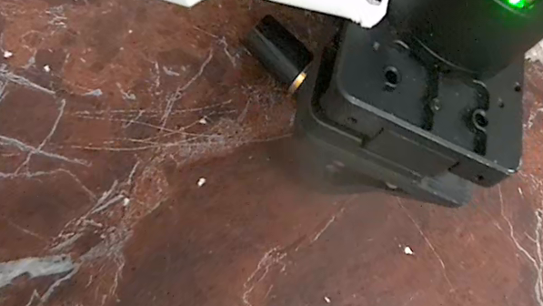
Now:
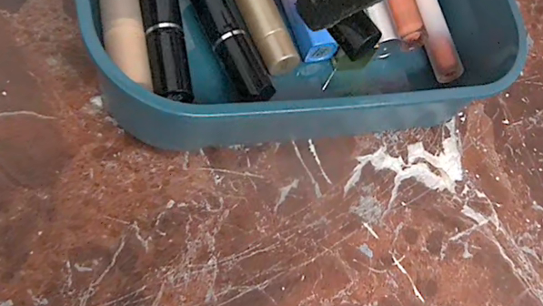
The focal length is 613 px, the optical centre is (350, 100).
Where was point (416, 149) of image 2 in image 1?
hidden
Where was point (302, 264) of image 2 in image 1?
hidden
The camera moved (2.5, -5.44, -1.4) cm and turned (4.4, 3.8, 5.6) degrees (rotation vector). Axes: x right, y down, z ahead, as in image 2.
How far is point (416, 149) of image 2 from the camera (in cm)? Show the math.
Match in image 1: hidden, so can't triangulate
Depth ≈ 38.1 cm
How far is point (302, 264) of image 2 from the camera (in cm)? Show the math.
Match in image 1: hidden, so can't triangulate
Depth ≈ 31.9 cm
